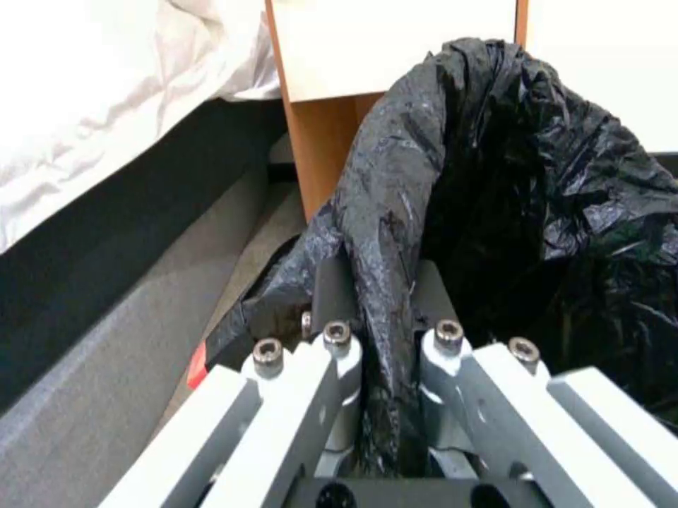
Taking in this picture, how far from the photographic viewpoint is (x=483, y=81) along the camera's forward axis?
15.9 cm

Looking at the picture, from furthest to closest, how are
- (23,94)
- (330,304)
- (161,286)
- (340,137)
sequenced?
1. (340,137)
2. (161,286)
3. (23,94)
4. (330,304)

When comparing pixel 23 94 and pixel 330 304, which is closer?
pixel 330 304

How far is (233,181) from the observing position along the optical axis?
0.677 m

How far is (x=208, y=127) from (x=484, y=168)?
1.698 ft

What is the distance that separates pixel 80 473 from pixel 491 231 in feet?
1.598

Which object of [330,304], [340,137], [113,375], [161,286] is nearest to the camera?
[330,304]

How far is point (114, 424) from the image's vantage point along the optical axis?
1.457 feet

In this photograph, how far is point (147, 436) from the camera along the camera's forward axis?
498mm

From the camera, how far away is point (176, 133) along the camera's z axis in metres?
0.513

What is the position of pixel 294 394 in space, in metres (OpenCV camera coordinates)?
(-0.010, 0.024, 0.077)

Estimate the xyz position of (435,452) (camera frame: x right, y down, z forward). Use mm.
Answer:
(28, 43, 98)

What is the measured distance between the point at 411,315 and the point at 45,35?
1.324ft

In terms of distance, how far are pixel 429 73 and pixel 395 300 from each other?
0.279 feet

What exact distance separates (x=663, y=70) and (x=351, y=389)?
0.889 meters

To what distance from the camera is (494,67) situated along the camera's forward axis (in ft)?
0.532

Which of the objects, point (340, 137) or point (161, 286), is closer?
point (161, 286)

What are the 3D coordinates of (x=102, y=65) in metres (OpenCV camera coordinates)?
(-0.252, -0.149, 0.364)

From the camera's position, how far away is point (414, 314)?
10.5 cm

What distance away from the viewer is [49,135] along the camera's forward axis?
1.096ft

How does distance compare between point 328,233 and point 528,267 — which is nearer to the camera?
point 328,233

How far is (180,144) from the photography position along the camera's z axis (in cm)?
52.8

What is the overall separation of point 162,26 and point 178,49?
2.8cm
